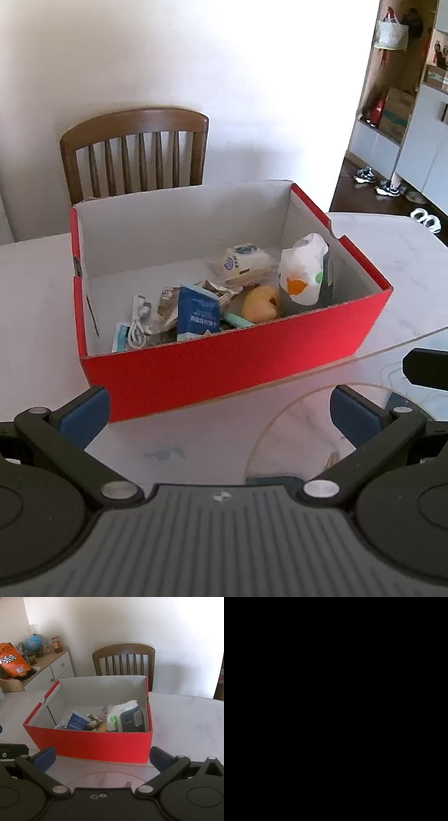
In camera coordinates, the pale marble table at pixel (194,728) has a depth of 36.7 cm.
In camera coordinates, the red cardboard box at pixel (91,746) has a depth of 28.4 cm.
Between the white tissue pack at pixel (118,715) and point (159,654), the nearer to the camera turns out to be the white tissue pack at pixel (118,715).
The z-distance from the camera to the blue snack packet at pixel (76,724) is 34.0 cm.
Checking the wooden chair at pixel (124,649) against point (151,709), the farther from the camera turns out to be the wooden chair at pixel (124,649).
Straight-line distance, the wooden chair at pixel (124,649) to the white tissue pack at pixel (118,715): 85.0 cm.
